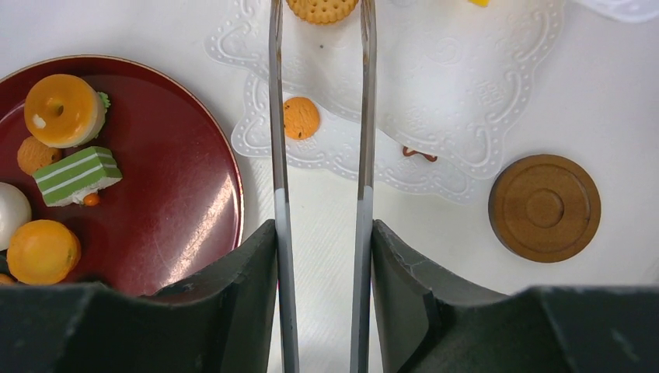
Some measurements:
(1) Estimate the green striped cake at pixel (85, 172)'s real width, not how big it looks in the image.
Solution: That'd be about 3.9 centimeters.
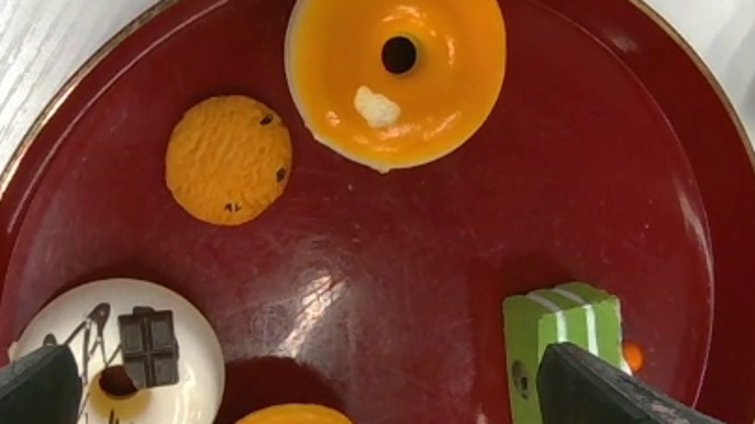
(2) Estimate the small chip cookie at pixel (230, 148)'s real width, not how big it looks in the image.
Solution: That'd be about 4.0 centimeters.
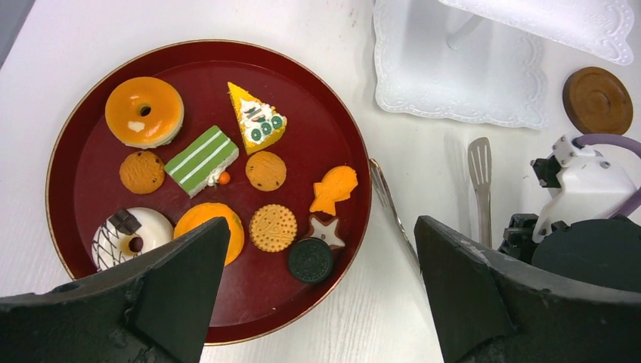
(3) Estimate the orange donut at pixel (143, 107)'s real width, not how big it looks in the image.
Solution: That'd be about 6.7 centimeters.
